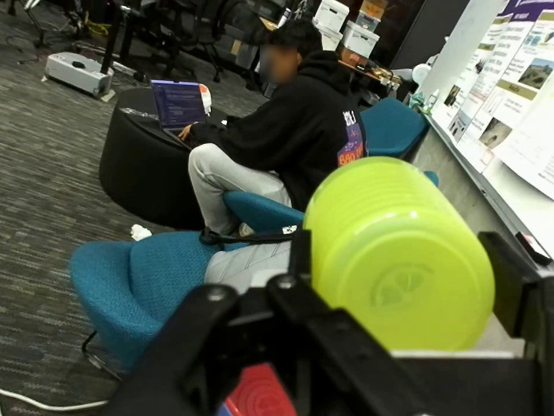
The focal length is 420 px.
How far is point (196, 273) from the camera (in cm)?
107.9
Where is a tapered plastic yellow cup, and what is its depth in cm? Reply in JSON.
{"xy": [400, 260], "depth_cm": 14.1}
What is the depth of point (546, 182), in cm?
128.3
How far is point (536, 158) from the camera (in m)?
1.398
